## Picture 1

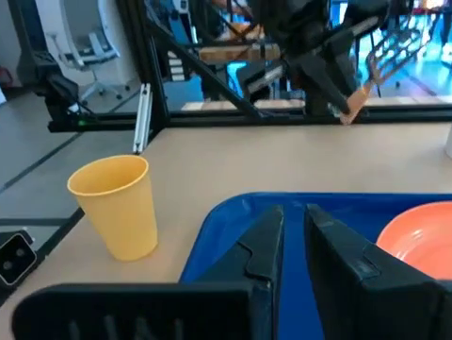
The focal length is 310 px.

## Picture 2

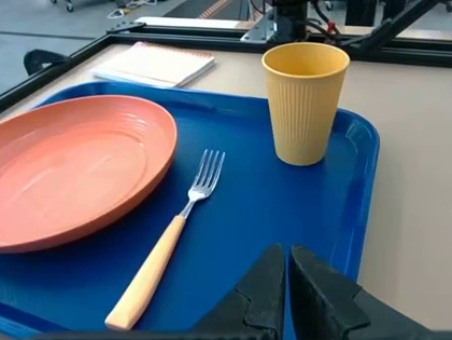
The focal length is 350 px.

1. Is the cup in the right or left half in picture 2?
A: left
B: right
B
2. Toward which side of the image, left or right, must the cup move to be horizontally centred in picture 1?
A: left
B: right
B
